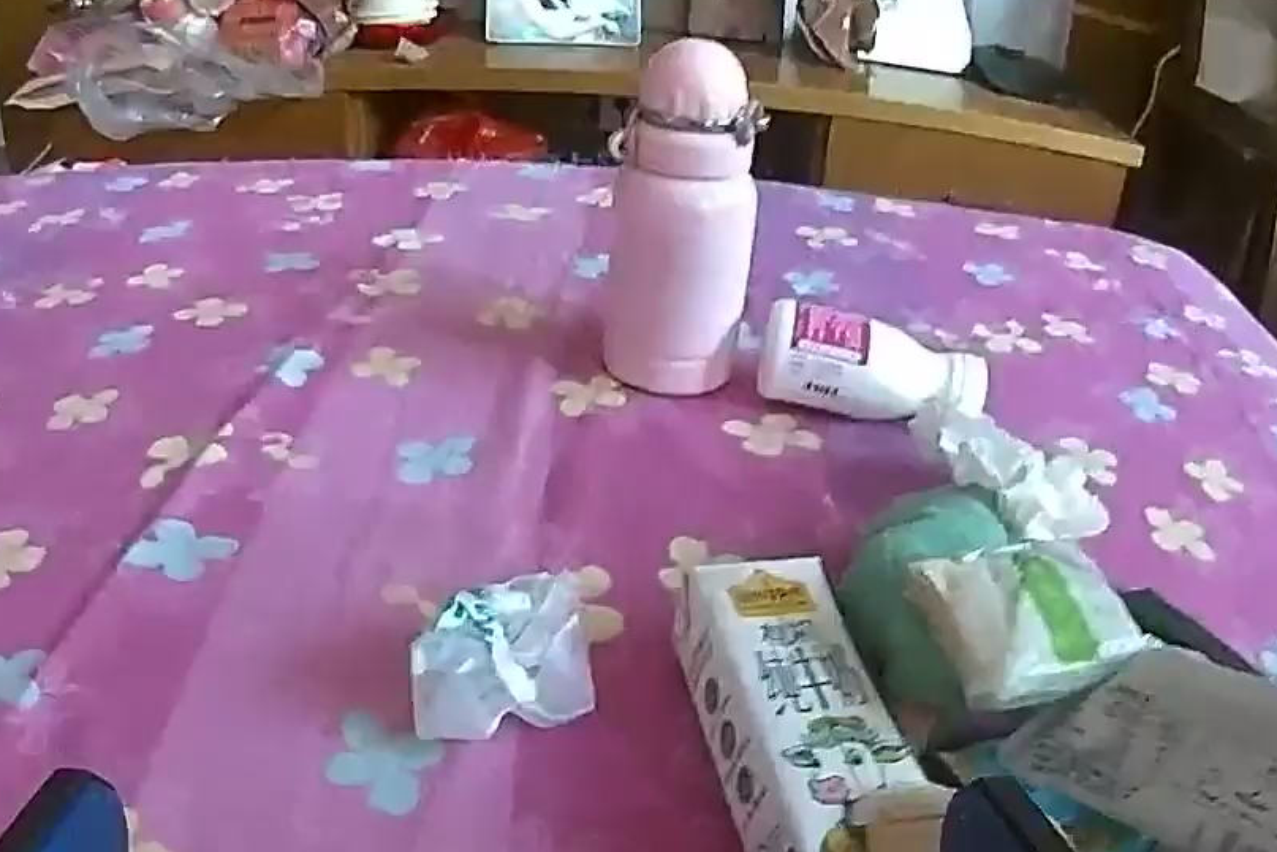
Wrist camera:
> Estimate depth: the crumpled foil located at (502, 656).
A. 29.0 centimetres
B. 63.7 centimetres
A
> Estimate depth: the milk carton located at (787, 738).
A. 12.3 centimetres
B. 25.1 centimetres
B
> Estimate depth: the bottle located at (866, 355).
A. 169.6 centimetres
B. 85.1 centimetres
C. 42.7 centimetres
C
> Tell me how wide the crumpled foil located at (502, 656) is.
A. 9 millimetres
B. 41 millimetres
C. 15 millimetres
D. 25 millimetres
B
